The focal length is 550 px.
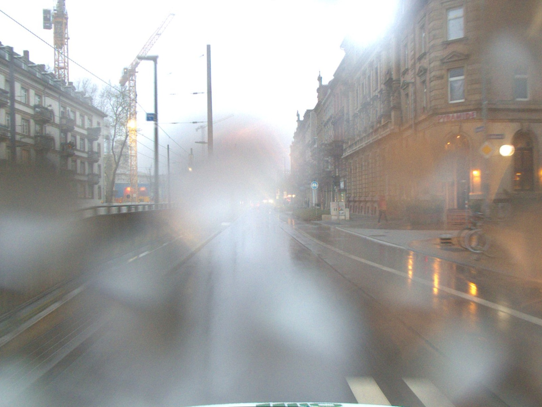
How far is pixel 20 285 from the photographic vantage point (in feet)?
18.1

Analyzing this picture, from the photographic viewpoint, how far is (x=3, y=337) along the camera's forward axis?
498cm

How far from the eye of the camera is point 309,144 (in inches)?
1811

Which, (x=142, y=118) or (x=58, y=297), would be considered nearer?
(x=58, y=297)

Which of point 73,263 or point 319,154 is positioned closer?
point 73,263

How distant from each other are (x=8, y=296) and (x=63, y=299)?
144 cm

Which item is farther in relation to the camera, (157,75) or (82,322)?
(157,75)

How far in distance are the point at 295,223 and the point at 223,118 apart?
51.8 feet

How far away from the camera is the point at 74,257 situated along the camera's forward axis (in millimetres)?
6933

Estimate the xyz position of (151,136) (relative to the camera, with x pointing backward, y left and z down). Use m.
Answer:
(-14.29, 3.12, -1.67)

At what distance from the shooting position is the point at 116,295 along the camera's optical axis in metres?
8.09

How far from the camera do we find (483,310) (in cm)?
1725

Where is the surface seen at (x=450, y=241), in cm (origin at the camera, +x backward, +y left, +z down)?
(-1825, -597, 121)

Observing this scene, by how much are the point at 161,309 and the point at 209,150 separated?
25520 mm

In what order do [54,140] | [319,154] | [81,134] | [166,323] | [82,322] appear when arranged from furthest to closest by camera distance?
[81,134], [54,140], [319,154], [166,323], [82,322]

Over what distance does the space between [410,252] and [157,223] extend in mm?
9666

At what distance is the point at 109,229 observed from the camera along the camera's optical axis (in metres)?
8.82

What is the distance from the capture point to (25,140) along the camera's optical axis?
58491 mm

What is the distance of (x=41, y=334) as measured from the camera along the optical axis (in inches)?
216

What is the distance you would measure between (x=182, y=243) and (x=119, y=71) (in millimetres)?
4980

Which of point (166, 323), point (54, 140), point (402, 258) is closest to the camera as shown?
point (166, 323)

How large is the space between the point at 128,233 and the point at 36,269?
14.0 feet

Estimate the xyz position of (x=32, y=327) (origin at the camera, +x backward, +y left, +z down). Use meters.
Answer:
(-5.59, 2.43, 1.21)
